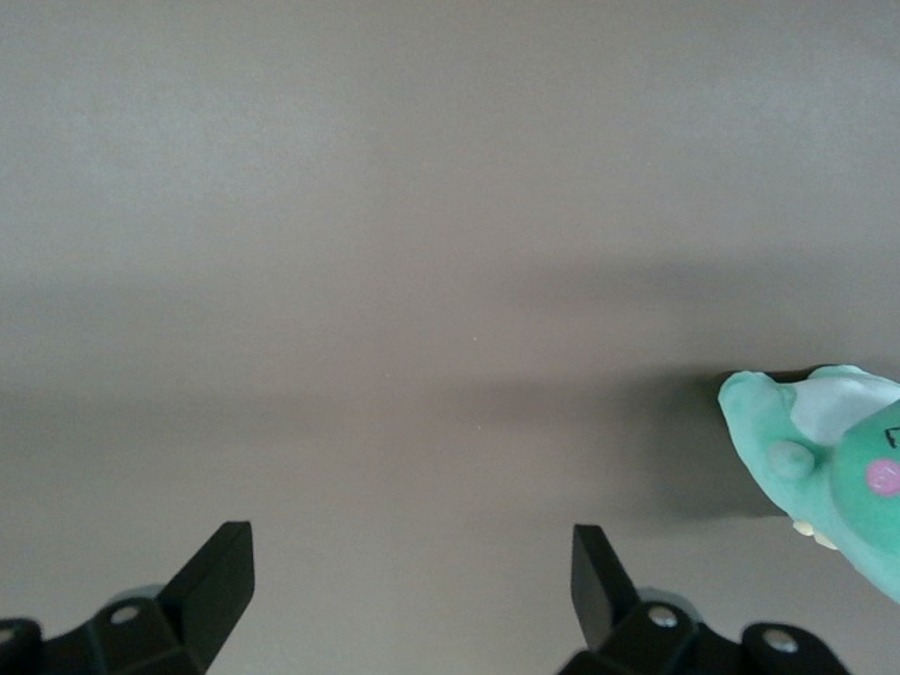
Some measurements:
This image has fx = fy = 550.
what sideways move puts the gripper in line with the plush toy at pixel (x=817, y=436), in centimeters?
22cm right to line up with the plush toy at pixel (x=817, y=436).

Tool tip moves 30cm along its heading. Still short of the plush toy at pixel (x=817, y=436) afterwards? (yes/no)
No

